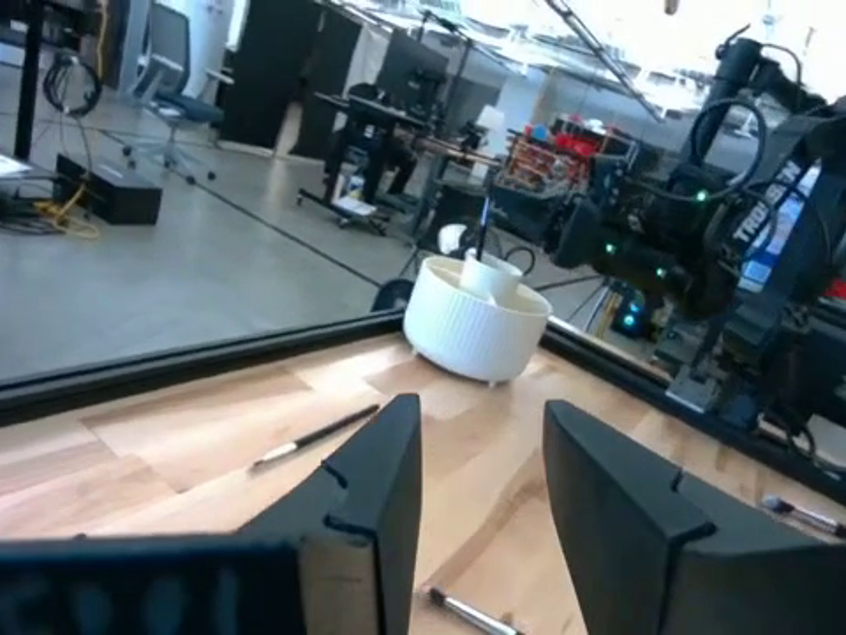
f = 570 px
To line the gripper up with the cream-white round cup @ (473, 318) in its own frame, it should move 1 inch right and 4 inches down.
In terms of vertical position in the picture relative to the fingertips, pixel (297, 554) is further down.
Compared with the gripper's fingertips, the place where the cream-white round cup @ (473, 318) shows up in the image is higher.
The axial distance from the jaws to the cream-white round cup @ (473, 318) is 14 inches.
